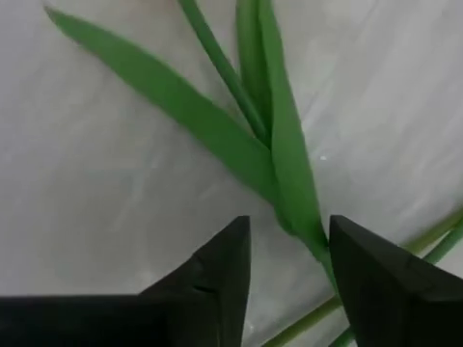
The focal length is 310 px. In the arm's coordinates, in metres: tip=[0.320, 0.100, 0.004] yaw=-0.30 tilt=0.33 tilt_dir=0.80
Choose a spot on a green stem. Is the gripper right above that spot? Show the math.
Green stem: pixel (263, 135)
Going straight down, the gripper lands at: (284, 222)
Offset right in the picture ≈ -0.008 m
Offset up in the picture ≈ 0.033 m
Picture right, in the arm's axes = (cos(yaw), sin(yaw)) = (cos(-0.30), sin(-0.30)) = (0.955, -0.296)
Picture up, in the arm's axes = (-sin(yaw), cos(yaw)) = (0.296, 0.955)
Move = offset right · picture right + offset up · picture up = -0.008 · (0.955, -0.296) + 0.033 · (0.296, 0.955) = (0.002, 0.034) m
Goal = tip + move = (0.320, 0.100) + (0.002, 0.034) = (0.322, 0.134) m
Distance to move = √(0.002² + 0.034²) = 0.034 m
Lined up (within 0.02 m)? 0.034 ≥ 0.02, so no
